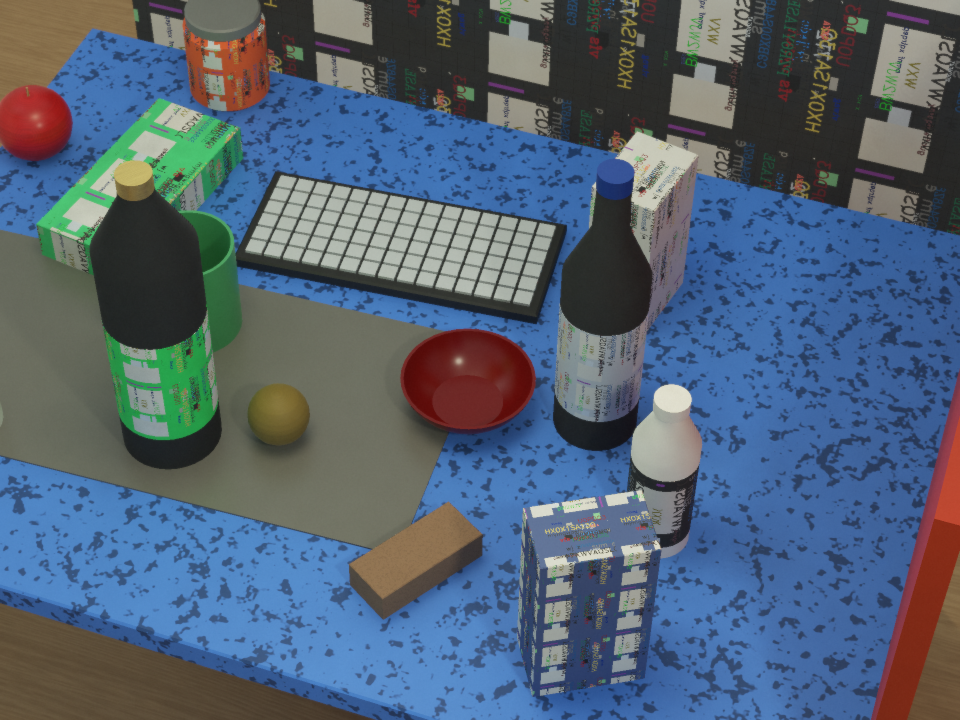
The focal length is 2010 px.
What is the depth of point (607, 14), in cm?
208.4
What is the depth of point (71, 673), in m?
2.468
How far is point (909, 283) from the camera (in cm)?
194.4
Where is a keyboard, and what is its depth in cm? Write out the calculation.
Pixel: (403, 247)
Edge pixels: (253, 217), (552, 274)
Size in pixels = √((552 − 253)² + (274 − 217)²) = 304 px
Real size ≈ 30.2 cm
Depth = focal length × real size ÷ size in pixels = 2010 × 30.2 ÷ 304 = 199.7 cm
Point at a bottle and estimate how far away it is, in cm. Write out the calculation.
Pixel: (156, 324)
Edge pixels: (102, 321), (206, 307)
Size in pixels = √((206 − 102)² + (321 − 307)²) = 105 px
Real size ≈ 8.6 cm
Depth = focal length × real size ÷ size in pixels = 2010 × 8.6 ÷ 105 = 164.6 cm
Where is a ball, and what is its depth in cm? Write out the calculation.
Pixel: (278, 414)
Edge pixels: (247, 414), (309, 414)
Size in pixels = 309 − 247 = 62 px
Real size ≈ 5.4 cm
Depth = focal length × real size ÷ size in pixels = 2010 × 5.4 ÷ 62 = 175.1 cm
